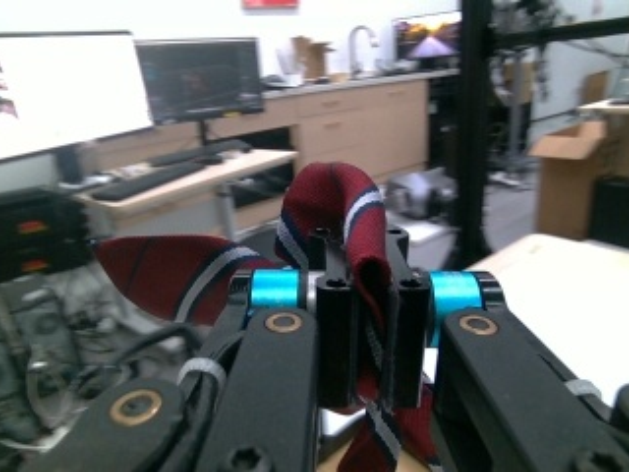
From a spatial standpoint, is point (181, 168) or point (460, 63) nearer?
point (460, 63)

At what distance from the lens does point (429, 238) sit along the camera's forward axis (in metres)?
2.349

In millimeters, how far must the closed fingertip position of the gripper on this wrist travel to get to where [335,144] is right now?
3086

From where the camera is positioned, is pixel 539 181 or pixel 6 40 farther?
pixel 539 181

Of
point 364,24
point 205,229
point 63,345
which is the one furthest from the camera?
point 364,24

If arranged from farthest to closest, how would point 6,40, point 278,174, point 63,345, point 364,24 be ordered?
point 364,24
point 278,174
point 63,345
point 6,40

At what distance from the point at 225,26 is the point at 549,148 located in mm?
2153

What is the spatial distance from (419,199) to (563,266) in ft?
6.174

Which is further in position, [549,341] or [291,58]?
[291,58]

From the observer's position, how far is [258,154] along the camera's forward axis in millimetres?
1815

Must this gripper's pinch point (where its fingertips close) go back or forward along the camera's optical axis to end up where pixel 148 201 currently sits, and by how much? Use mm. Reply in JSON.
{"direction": "forward", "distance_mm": 1178}

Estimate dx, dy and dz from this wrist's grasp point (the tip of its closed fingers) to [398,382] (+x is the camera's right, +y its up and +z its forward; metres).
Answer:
(0.008, -0.023, -0.026)

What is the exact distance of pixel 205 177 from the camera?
4.830ft

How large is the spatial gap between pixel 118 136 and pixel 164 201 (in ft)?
1.360

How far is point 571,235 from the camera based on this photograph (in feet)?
7.085

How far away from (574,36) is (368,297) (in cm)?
137.3

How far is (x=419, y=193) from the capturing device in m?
2.502

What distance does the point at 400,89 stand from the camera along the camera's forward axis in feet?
11.101

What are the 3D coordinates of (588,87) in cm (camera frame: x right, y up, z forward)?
(320.0, 173.4, 495.2)

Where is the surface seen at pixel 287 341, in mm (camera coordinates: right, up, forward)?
(-4, -17, 67)

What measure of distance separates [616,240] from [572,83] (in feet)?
12.411

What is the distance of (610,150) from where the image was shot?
2072 mm

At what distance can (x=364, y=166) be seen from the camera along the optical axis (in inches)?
131.68

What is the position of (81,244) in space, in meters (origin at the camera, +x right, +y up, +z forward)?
(-1.360, -0.051, 2.474)

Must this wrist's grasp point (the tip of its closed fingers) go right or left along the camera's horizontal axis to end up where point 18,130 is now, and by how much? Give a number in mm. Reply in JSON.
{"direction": "left", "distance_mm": 921}

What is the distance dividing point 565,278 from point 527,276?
0.050 meters

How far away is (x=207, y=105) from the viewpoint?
5.986 ft
